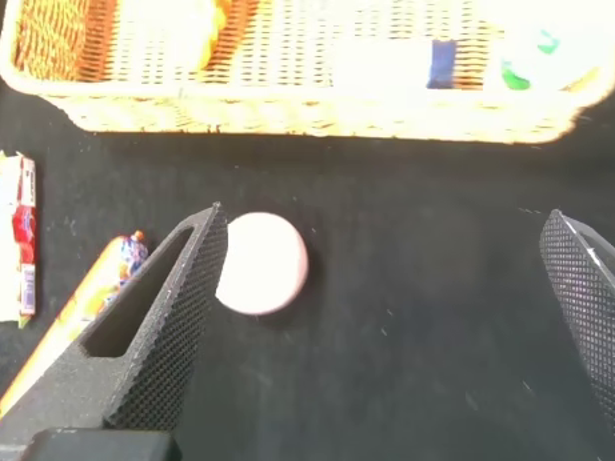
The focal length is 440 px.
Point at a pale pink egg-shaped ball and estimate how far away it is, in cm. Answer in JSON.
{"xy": [264, 271], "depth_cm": 29.3}
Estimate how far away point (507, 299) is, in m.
0.307
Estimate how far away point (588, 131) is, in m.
0.321
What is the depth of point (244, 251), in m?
0.296
